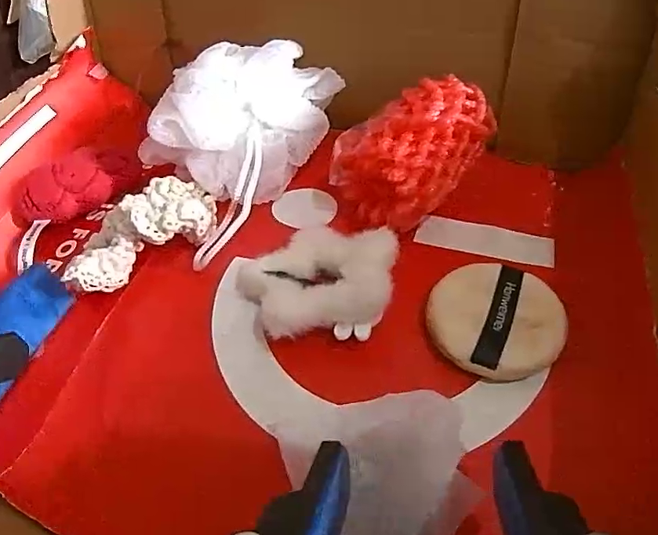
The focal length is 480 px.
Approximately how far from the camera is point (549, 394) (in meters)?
0.15

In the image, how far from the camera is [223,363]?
0.555 feet

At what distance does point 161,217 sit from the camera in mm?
186

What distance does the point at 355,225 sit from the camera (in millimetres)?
221

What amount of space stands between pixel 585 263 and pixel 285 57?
0.17 meters

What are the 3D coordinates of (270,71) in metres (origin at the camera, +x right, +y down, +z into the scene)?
(-0.031, -0.094, 0.217)

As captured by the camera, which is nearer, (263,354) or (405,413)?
(405,413)

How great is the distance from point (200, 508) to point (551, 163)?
9.47 inches

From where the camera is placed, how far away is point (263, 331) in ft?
0.58

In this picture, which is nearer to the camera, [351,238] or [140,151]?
[351,238]

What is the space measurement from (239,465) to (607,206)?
19.6cm

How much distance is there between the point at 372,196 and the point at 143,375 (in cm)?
11.6

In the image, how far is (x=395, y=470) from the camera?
4.99 inches

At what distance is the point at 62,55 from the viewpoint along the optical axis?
27.0 centimetres

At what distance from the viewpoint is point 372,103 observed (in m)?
0.26

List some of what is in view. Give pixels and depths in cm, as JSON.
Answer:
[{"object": "round tan puff", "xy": [496, 322], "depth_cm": 16.2}, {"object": "thin translucent white sheet", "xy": [401, 478], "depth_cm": 12.4}]

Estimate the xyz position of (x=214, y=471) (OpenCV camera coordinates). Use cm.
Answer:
(-3.8, 6.3, 14.0)

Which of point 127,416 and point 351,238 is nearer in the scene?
point 127,416
